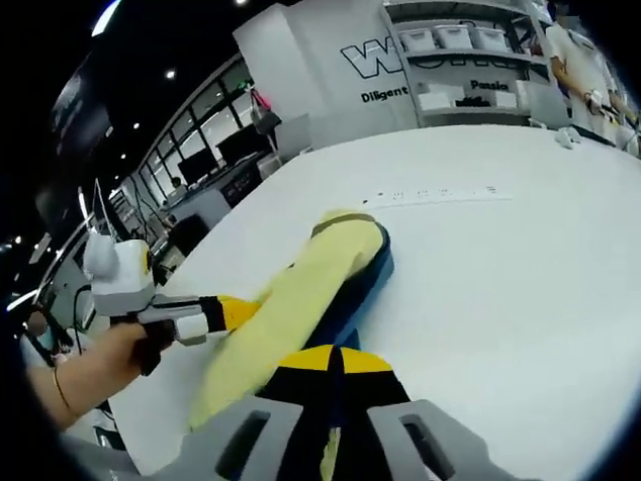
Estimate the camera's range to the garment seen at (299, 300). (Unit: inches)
6.1 inches.
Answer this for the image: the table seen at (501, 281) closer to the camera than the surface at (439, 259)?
Yes.
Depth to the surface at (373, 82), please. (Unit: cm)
186.2 centimeters.
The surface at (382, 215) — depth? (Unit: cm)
31.9 centimeters.
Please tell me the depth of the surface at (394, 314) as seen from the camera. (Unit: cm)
18.4 centimeters.
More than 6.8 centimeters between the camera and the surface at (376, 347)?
Yes.
